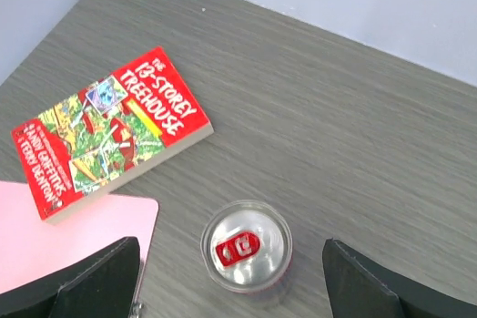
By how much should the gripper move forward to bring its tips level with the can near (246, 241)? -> 0.028 meters.
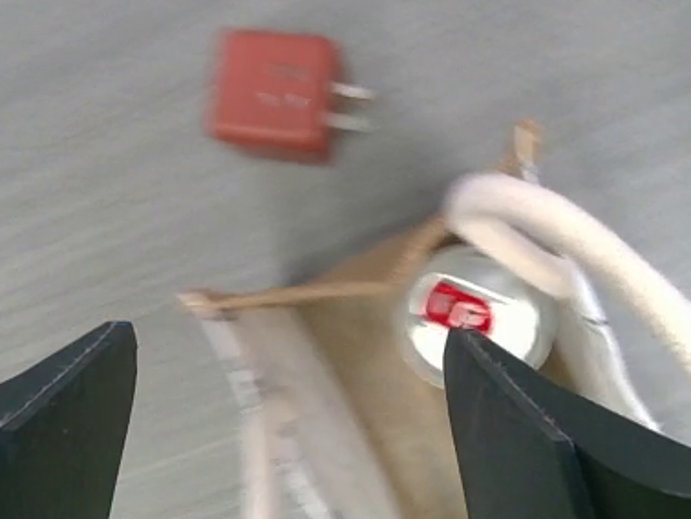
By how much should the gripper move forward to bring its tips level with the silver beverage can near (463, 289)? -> 0.066 meters.
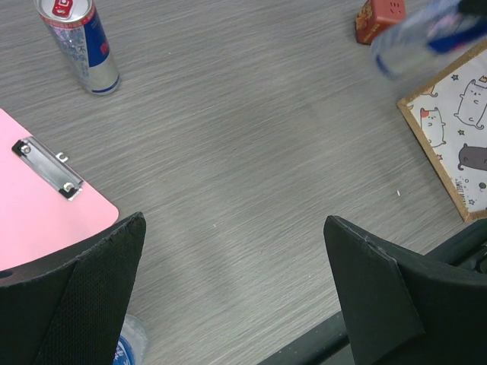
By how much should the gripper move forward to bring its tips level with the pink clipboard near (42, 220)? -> 0.113 meters.
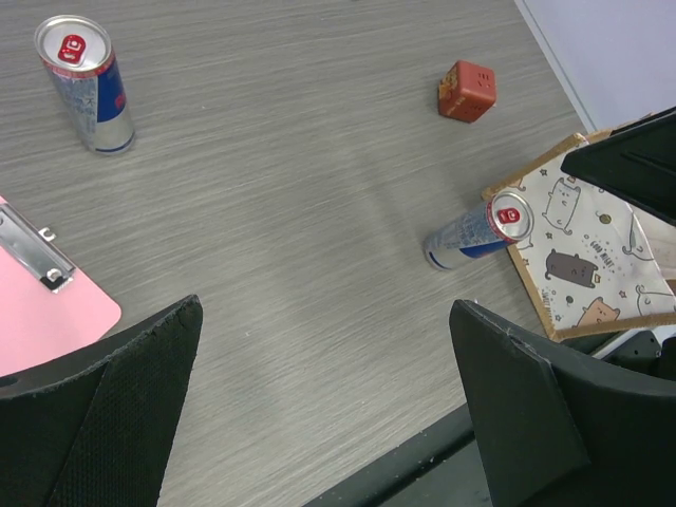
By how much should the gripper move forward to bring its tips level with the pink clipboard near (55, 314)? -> 0.120 meters.
